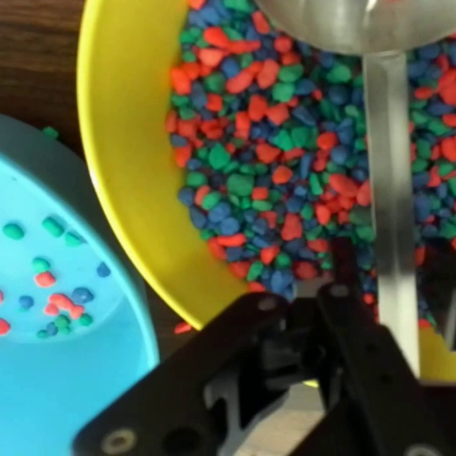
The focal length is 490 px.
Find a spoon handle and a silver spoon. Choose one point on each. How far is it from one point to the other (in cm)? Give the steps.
Spoon handle: pixel (385, 70), depth ~ 13.8 cm
Silver spoon: pixel (349, 23), depth ~ 13.0 cm
Difference across the image ~ 1.5 cm
Depth difference = 13.8 - 13.0 = 0.8 cm
Distance = sqrt(difference across the image**2 + depth difference**2) = sqrt(1.5**2 + 0.8**2) = 1.7 cm
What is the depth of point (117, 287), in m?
0.232
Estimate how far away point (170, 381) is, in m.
0.093
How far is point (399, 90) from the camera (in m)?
0.140
